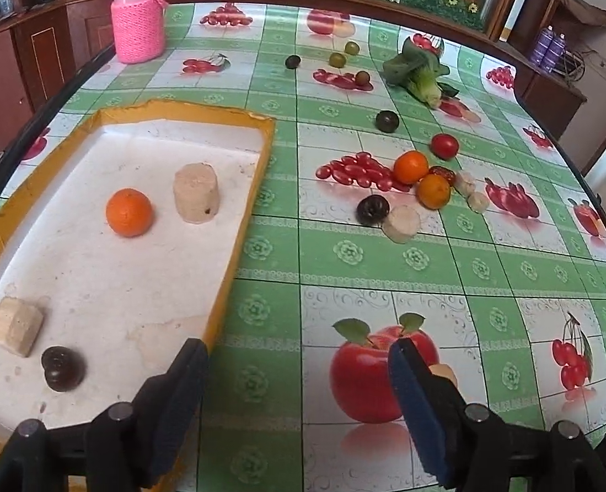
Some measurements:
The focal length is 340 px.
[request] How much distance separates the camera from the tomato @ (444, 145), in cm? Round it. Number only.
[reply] 34
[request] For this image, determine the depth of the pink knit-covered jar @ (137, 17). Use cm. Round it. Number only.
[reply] 34
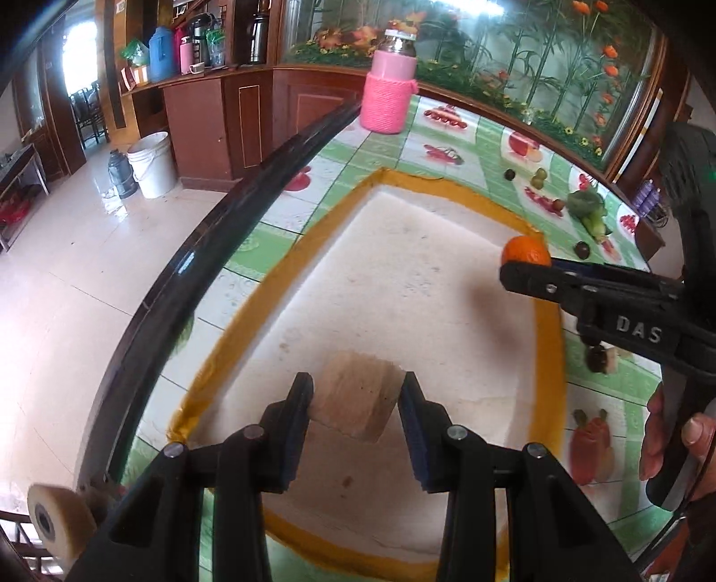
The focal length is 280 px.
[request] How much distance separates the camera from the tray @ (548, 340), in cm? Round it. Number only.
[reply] 16
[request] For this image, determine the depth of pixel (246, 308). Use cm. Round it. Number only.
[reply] 14
